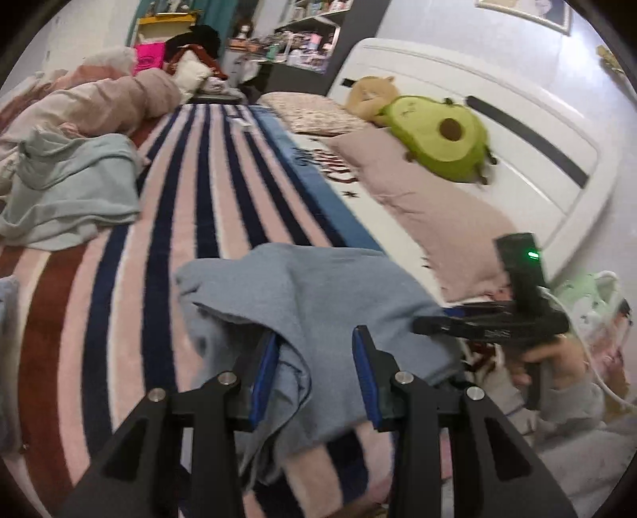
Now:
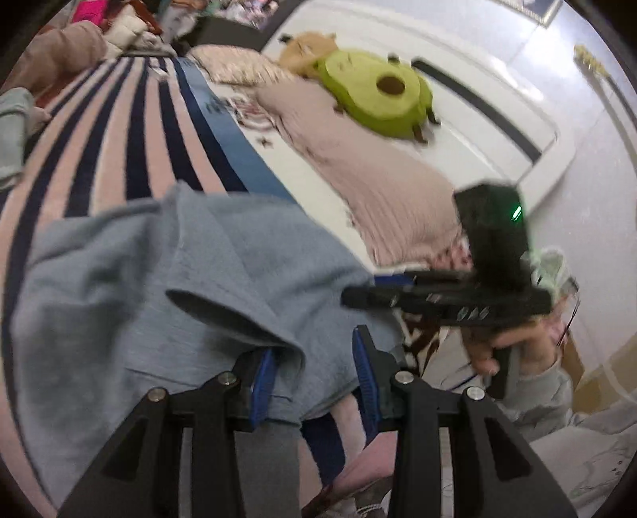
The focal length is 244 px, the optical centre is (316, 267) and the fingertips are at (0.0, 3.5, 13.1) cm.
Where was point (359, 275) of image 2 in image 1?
[432, 309]
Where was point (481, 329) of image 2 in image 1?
[511, 347]
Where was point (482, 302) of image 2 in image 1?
[510, 325]
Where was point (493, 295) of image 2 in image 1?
[520, 319]
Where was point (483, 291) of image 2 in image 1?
[517, 316]
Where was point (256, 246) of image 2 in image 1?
[363, 288]
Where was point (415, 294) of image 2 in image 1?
[463, 321]
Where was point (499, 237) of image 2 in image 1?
[520, 275]
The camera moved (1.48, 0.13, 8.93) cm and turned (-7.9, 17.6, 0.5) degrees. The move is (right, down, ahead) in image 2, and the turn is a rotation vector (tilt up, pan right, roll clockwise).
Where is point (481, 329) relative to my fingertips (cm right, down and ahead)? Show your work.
Match in image 1: (511, 347)
Lens distortion: too large to triangulate
Depth ≈ 17.3 cm
Right of the camera ≈ 14.5 cm
Down from the camera ≈ 5.4 cm
Offset = (right, down, depth) − fingertips = (14.5, 5.4, 17.3) − (0.0, 3.5, 13.1) = (14.5, 1.9, 4.2) cm
Would the fingertips close on that exact spot? no
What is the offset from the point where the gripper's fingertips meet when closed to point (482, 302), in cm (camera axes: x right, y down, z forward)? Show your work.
Match in image 1: (510, 325)
Lens distortion: too large to triangulate
Depth ≈ 13.2 cm
Right of the camera ≈ 10.9 cm
Down from the camera ≈ 2.3 cm
Offset = (right, down, depth) − fingertips = (10.9, 2.3, 13.2) − (0.0, 3.5, 13.1) = (10.9, -1.2, 0.1) cm
Would the fingertips close on that exact spot? no
